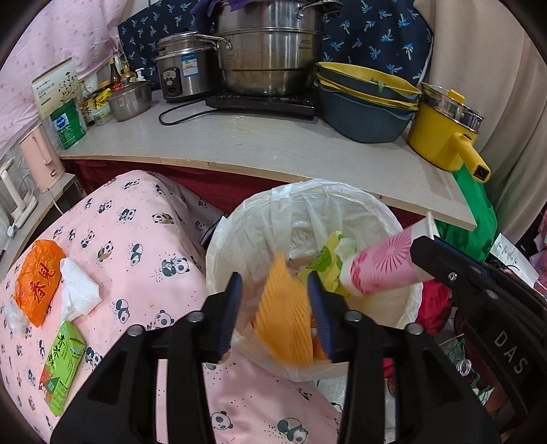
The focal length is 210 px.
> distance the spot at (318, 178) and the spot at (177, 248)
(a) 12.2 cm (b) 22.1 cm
b
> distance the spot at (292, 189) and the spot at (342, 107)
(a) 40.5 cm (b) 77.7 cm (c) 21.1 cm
c
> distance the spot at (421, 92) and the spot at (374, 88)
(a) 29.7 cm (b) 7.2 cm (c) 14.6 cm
c
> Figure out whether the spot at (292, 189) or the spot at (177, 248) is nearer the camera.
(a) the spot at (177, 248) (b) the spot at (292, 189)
a
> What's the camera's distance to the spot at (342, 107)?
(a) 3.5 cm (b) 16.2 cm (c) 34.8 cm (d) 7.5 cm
c
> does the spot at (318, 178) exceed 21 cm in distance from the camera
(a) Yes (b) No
a
